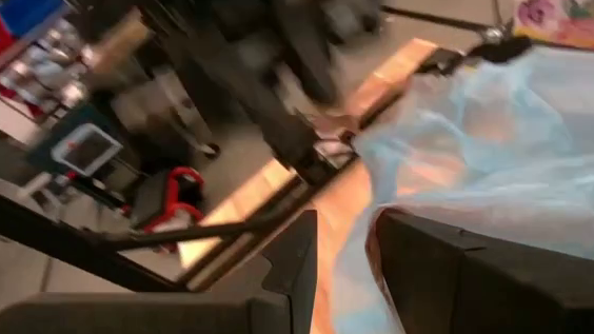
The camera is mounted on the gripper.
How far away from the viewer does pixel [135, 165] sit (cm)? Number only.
243.4

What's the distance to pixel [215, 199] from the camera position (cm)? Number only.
225.1

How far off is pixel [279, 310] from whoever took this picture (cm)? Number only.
6.1

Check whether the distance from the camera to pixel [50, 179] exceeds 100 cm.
yes

